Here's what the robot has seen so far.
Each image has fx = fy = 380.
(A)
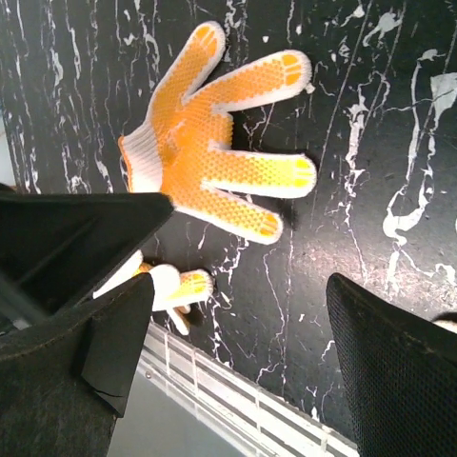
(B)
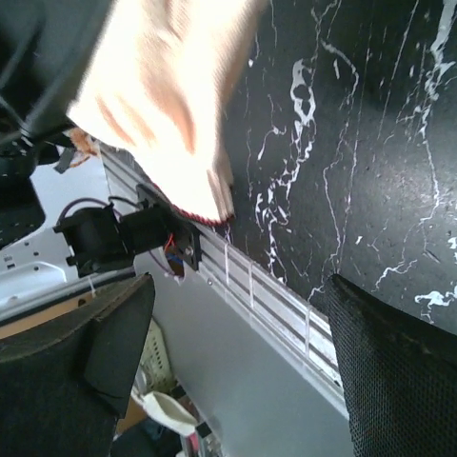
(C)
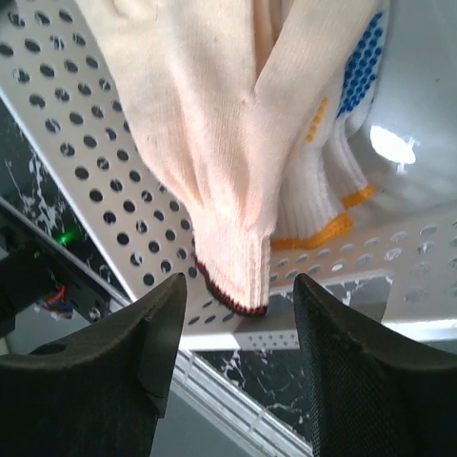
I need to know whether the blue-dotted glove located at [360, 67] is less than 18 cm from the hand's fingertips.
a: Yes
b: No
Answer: a
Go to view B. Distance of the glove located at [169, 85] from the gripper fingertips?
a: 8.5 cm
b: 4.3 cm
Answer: a
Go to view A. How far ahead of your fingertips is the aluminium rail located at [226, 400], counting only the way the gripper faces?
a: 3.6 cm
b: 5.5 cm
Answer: a
